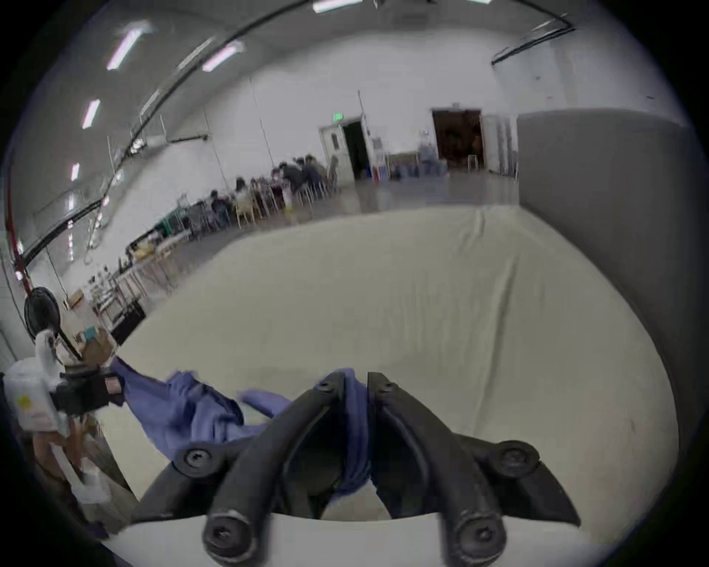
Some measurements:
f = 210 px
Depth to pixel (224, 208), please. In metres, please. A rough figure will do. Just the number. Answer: 4.92
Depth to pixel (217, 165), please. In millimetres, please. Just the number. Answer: 6453
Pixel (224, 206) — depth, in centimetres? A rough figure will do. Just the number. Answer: 488
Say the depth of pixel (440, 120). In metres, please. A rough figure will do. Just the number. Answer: 4.88
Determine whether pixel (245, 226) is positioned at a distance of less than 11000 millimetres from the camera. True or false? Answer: True
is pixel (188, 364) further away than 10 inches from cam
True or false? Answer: True
